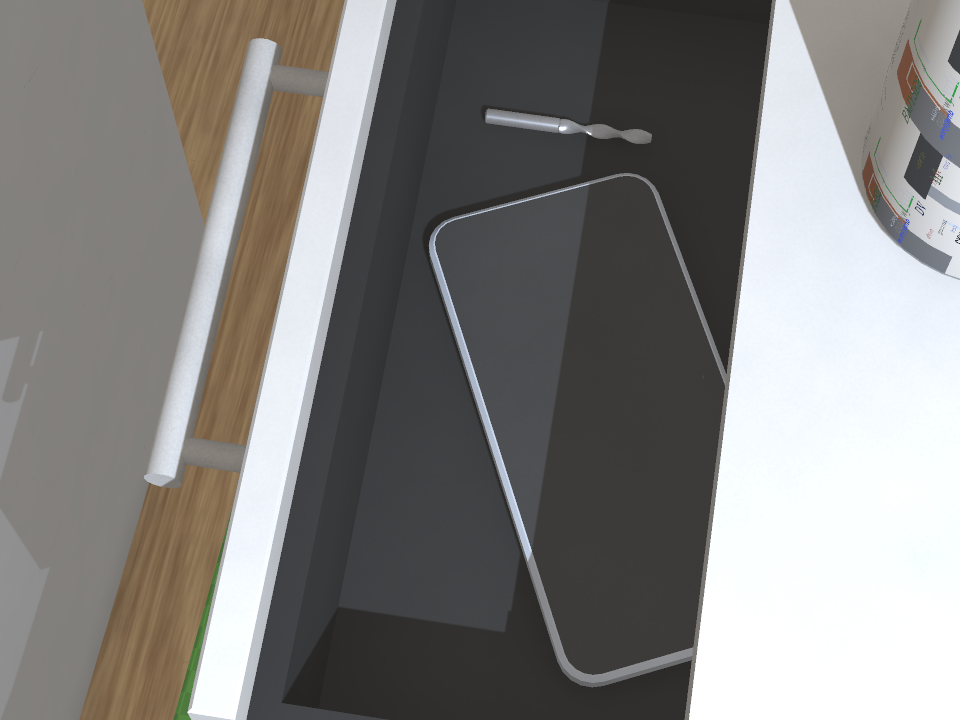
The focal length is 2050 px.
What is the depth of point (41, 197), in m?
1.567
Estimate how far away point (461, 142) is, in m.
0.677
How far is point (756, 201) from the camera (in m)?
0.537
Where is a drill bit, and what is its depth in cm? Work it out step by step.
Position in the image: (563, 126)
Endpoints: (485, 115), (651, 138)
Size in pixels = √((651 − 485)² + (138 − 115)²) = 168 px
Physical size ≈ 5.5 cm
Distance from the camera = focal length × physical size ÷ size in pixels = 2050 × 5.5 ÷ 168 = 67.1 cm
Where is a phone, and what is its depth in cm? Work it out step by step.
Position in the image: (593, 411)
Endpoints: (539, 195), (687, 660)
Size in pixels = √((687 − 539)² + (660 − 195)²) = 488 px
Physical size ≈ 15.8 cm
Distance from the camera = focal length × physical size ÷ size in pixels = 2050 × 15.8 ÷ 488 = 66.4 cm
